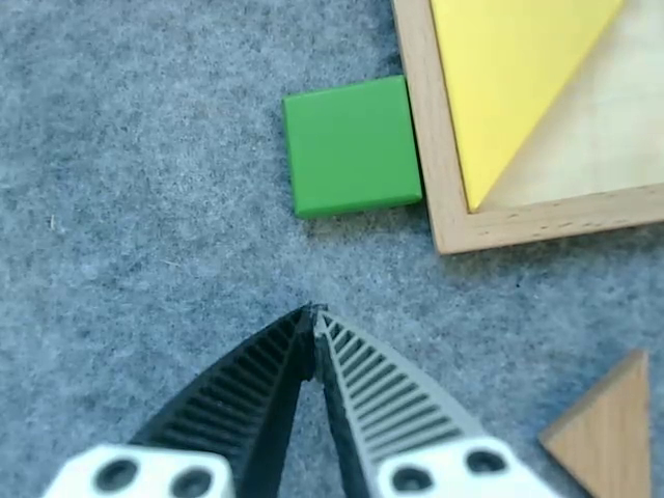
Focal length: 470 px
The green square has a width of 3.3 cm.
